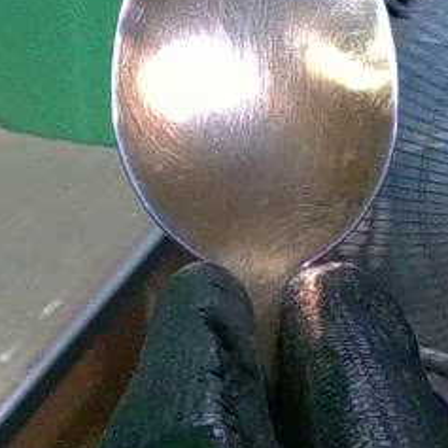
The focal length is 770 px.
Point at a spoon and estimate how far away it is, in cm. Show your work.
Position in the image: (254, 76)
Opposite edges: (121, 5), (385, 172)
Size in the image = √((385 − 121)² + (172 − 5)²) = 312 px
Physical size ≈ 4.7 cm
Depth = focal length × physical size ÷ size in the image = 770 × 4.7 ÷ 312 = 11.6 cm
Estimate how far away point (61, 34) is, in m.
0.437
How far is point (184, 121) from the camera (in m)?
0.115
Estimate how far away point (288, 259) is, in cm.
11.3
